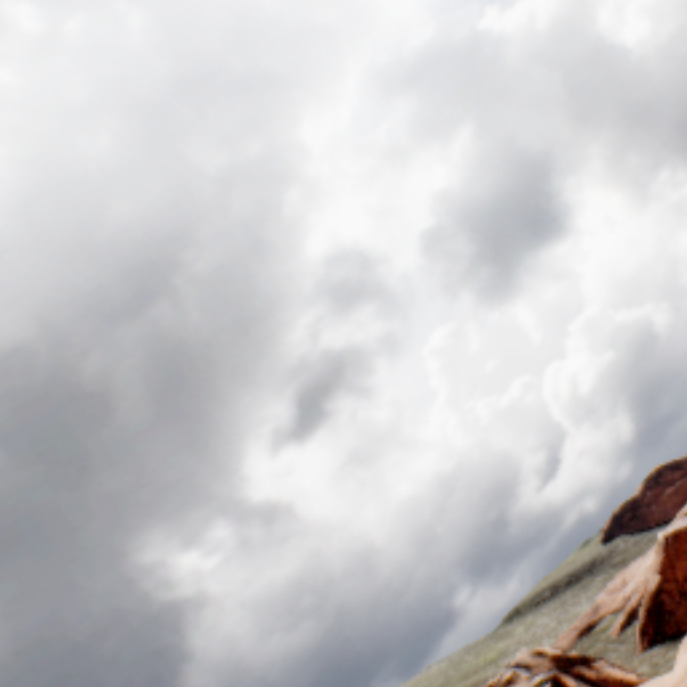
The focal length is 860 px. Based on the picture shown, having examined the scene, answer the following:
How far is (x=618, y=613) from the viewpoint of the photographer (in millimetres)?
69626

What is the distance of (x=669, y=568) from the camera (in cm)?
5479

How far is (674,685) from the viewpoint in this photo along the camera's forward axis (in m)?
37.2

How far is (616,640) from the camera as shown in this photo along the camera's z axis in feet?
205

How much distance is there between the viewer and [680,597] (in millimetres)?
54875
